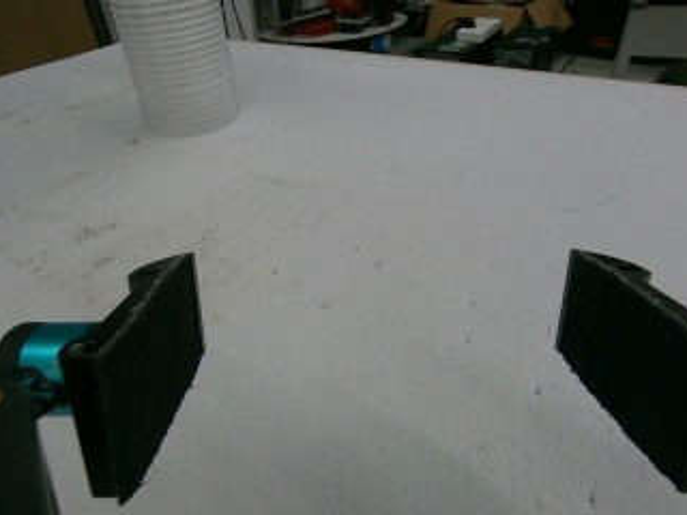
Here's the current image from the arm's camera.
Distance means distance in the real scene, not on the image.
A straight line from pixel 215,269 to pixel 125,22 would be one hundred ninety-one millimetres long.
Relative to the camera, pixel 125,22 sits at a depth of two hundred eighty-seven millimetres.
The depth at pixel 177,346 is eighty-nine millimetres.
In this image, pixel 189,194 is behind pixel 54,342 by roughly one hundred eighty-seven millimetres.
